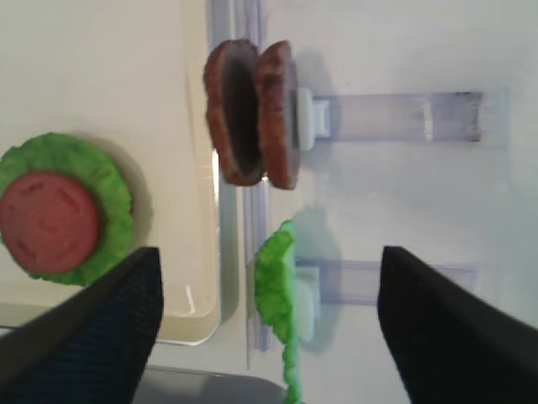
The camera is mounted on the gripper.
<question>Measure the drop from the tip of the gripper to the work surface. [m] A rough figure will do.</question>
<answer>I'd estimate 0.19 meters.</answer>
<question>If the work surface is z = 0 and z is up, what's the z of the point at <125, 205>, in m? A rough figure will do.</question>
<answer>Its height is 0.02 meters.</answer>
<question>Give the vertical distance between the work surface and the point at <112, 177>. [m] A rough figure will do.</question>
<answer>It's 0.02 meters up.</answer>
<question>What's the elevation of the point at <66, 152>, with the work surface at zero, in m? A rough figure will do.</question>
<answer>Its height is 0.02 meters.</answer>
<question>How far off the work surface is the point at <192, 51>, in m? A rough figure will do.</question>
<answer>It's 0.00 meters up.</answer>
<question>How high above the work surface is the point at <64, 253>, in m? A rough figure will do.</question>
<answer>Its height is 0.03 meters.</answer>
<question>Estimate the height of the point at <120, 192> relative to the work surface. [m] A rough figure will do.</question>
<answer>It's 0.02 meters up.</answer>
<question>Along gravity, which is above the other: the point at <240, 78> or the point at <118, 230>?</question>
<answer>The point at <240, 78> is higher.</answer>
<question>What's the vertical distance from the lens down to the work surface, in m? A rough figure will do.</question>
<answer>The camera is at 0.31 meters.</answer>
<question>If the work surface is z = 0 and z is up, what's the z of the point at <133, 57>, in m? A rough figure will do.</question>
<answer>It's 0.00 meters up.</answer>
